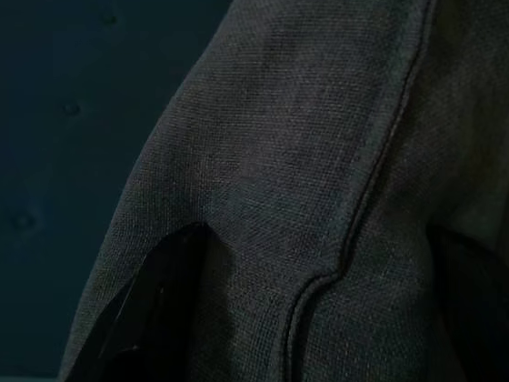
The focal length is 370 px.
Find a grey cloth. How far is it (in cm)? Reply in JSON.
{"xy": [346, 114], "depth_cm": 8.8}
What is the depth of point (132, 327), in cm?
7.0
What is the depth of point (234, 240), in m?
0.099
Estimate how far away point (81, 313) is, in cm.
10.4
